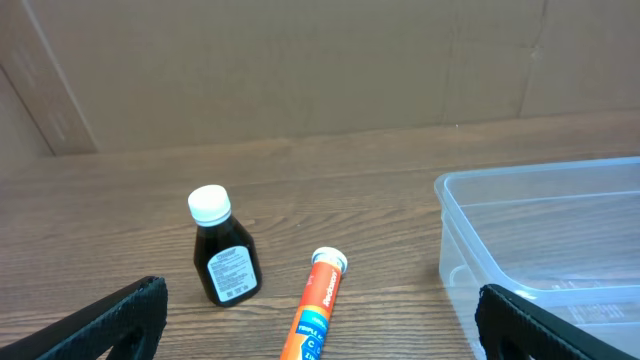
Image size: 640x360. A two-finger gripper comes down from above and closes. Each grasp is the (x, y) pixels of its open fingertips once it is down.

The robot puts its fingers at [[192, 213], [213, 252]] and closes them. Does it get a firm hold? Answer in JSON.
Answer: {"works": true}

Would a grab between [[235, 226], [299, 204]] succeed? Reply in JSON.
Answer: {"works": false, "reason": "finger_hits_object"}

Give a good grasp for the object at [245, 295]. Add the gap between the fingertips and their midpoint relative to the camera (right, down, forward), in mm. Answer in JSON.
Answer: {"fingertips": [[182, 241], [250, 217]], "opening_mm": 56, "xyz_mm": [-85, 39, 265]}

